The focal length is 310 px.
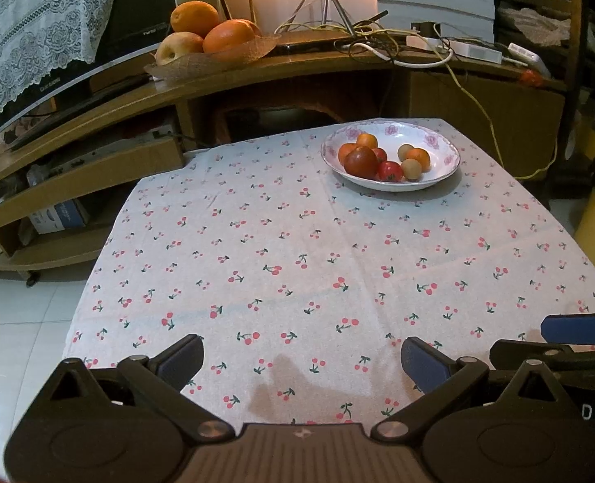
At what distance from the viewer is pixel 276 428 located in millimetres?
58

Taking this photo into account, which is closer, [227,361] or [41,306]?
[227,361]

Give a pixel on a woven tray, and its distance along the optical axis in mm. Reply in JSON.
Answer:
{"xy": [201, 65], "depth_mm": 396}

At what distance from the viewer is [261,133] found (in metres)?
0.60

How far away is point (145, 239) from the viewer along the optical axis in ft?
1.15

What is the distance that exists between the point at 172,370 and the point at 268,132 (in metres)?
0.57

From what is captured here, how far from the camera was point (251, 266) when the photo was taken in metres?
0.30

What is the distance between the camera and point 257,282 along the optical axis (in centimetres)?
28.1

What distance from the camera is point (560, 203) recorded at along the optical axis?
72.6 centimetres

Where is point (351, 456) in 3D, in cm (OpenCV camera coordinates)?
(1.0, 4.2, 4.8)

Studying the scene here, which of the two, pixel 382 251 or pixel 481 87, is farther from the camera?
pixel 481 87

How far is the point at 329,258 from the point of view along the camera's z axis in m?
0.29

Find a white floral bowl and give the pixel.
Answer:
[442,169]

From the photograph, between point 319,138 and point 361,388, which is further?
point 319,138

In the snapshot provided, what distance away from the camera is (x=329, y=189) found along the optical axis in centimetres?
37.9

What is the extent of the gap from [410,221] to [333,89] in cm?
39.4

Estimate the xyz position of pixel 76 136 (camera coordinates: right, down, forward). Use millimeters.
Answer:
(-388, -194, 411)

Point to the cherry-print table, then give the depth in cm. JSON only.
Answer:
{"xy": [279, 249], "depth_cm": 31.1}

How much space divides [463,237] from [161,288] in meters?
0.32

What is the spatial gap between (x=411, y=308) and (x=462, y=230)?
123mm

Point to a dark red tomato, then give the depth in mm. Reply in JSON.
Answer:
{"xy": [360, 162], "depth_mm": 346}
